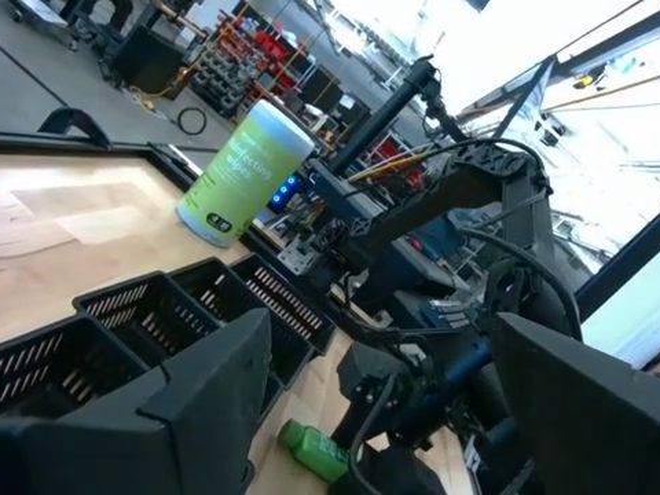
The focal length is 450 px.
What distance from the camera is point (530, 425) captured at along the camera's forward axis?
0.088m

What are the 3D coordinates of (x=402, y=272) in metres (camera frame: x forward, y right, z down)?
(1.078, 0.176, 0.062)

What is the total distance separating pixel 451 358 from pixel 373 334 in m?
0.391

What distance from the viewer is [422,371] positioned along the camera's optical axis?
0.407 m

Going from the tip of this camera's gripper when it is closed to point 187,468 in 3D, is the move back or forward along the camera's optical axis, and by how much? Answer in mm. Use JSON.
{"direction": "back", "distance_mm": 45}

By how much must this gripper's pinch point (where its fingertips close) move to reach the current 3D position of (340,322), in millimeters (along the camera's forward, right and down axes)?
(674, 5, 112)

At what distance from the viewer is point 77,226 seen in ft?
1.515

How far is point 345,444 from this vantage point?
436 millimetres

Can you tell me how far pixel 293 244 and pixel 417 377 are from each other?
17.46 inches

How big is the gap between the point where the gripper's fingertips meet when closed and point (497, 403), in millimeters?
288

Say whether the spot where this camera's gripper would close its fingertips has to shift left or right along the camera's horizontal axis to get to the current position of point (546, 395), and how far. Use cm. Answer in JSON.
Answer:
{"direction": "right", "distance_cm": 2.8}

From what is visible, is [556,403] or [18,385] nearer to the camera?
[556,403]

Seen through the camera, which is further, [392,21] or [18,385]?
[392,21]

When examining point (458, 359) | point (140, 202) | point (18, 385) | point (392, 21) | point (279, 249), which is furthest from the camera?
point (392, 21)

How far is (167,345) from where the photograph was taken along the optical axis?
418 mm

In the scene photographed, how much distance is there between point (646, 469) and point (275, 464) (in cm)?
37.9

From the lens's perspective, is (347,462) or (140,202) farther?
(140,202)

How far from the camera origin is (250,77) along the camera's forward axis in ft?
14.972

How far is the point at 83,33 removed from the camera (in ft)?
12.968

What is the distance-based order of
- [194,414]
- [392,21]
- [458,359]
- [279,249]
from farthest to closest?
[392,21]
[279,249]
[458,359]
[194,414]

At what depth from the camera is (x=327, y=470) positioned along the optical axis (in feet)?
1.357

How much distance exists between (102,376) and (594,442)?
0.324 m

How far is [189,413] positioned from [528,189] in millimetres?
483

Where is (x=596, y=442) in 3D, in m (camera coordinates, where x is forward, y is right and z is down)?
(0.069, 0.042, 0.031)

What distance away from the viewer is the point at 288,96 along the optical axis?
4.629m

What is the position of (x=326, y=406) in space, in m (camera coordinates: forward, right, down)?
(0.514, -0.004, 0.184)

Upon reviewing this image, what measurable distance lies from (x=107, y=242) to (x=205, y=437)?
1.507 ft
